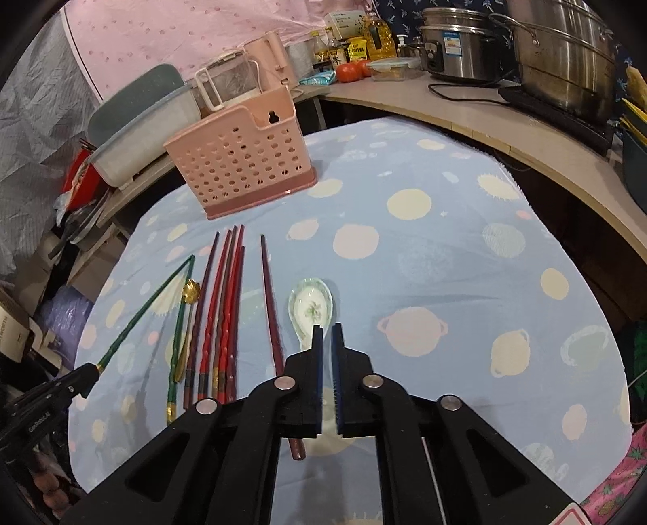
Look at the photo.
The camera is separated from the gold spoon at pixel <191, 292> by 25.6 cm.
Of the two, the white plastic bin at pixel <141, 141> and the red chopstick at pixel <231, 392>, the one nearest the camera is the red chopstick.
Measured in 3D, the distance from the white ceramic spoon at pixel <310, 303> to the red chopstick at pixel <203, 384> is 12.2 cm.
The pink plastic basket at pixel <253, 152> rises 13.7 cm from the work surface.
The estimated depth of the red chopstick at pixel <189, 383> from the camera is 19.0 cm.
